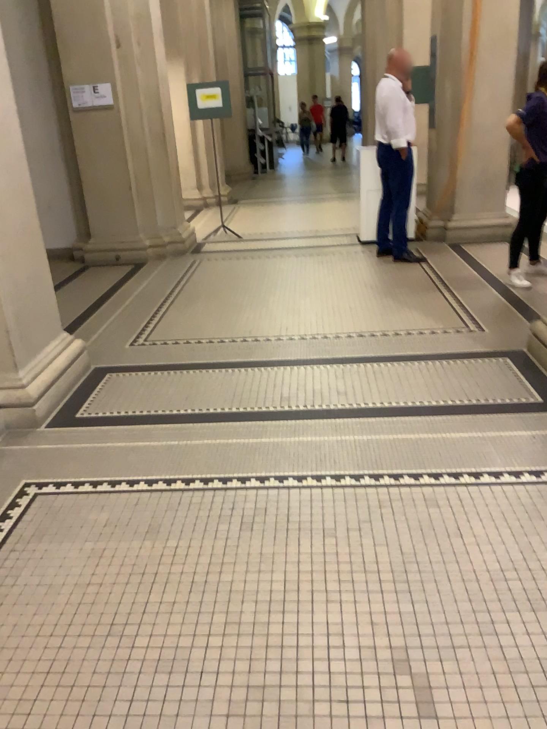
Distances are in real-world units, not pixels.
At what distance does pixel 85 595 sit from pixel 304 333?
2.40m

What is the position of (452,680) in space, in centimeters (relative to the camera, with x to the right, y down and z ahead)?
(48, 86, 161)

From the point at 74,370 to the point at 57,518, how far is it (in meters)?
1.40

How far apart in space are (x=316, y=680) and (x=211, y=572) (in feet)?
1.75

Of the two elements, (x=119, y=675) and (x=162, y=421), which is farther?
(x=162, y=421)

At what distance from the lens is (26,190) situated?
10.6 ft

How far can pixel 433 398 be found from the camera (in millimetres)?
3100

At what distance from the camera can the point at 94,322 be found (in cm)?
443

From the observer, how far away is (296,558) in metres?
2.08

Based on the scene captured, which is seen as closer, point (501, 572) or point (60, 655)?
point (60, 655)

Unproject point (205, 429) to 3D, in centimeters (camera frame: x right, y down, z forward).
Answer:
(-32, 35, 293)

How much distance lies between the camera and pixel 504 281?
4695 mm

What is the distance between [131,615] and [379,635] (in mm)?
758

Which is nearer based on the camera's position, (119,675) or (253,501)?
(119,675)

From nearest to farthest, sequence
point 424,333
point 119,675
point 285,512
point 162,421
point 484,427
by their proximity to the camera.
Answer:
point 119,675, point 285,512, point 484,427, point 162,421, point 424,333

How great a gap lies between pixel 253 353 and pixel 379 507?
66.2 inches

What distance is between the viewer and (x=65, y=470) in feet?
8.79

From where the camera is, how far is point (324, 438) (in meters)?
2.79

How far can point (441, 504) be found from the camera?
227cm

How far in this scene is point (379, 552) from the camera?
2078mm

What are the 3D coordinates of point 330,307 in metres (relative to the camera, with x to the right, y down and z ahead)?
(0.43, -0.36, 4.47)

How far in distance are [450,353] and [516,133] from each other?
85.9 inches

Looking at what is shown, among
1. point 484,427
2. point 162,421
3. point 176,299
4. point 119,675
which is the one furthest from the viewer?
point 176,299
